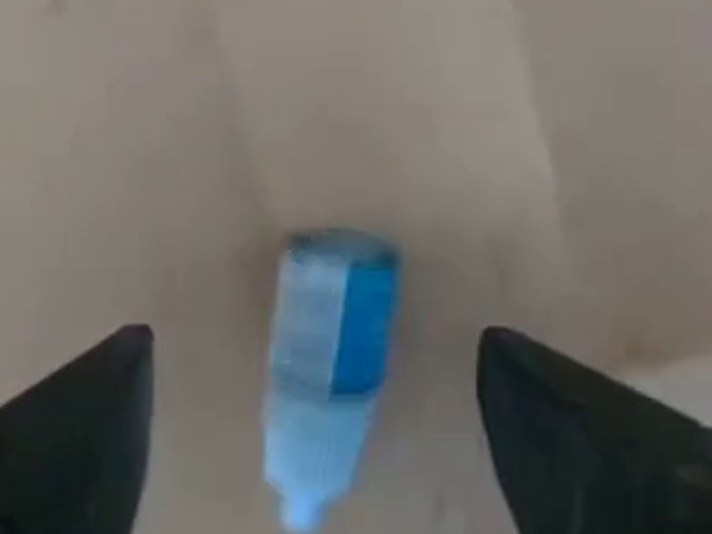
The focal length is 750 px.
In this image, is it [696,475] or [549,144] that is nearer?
[696,475]

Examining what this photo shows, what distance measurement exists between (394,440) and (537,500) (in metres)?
0.042

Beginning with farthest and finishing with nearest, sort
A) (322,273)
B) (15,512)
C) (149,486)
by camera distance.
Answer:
1. (149,486)
2. (322,273)
3. (15,512)

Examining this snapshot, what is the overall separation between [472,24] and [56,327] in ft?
0.290

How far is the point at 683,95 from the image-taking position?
0.127 metres

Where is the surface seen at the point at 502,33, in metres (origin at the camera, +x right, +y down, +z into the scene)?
(0.023, -0.038, 0.125)

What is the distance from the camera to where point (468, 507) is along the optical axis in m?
0.136

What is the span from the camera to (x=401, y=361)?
0.434 feet

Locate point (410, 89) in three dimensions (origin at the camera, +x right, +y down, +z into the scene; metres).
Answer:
(0.009, -0.029, 0.126)

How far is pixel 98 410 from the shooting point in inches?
2.89

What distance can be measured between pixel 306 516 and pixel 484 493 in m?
0.032

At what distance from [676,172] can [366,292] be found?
56 mm

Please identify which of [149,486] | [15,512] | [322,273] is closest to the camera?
[15,512]

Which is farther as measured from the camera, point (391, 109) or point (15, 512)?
point (391, 109)

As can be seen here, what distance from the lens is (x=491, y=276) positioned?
0.131 m

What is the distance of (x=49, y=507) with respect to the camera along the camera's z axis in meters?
0.062

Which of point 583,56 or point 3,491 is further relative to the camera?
point 583,56

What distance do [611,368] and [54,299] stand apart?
0.317ft

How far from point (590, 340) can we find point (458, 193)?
0.033 m

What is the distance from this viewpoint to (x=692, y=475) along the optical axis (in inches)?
2.71

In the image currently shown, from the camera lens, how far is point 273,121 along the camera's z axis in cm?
12.6

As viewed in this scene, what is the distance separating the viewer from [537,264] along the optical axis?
0.131 metres

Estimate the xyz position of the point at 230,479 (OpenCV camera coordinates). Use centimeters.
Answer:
(-2.3, 3.8, 13.5)
